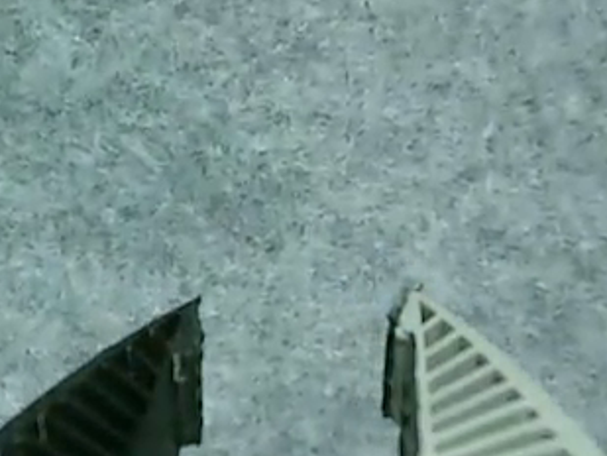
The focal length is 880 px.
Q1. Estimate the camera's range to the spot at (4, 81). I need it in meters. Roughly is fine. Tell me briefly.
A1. In camera coordinates, the spot at (4, 81) has a depth of 0.14 meters.

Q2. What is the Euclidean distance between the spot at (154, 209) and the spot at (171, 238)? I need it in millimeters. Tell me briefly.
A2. Measured point to point, the spot at (154, 209) and the spot at (171, 238) are 6 millimeters apart.

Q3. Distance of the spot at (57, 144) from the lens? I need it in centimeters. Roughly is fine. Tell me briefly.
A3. From where the picture was taken, the spot at (57, 144) is about 14 centimeters away.

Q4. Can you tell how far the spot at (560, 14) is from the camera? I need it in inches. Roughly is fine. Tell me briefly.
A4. The spot at (560, 14) appears at a camera distance of 6 inches.

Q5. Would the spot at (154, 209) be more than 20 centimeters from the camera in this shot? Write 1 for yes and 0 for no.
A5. 0

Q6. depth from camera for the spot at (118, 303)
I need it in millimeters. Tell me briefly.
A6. Seen from the camera, the spot at (118, 303) lies at a depth of 146 millimeters.

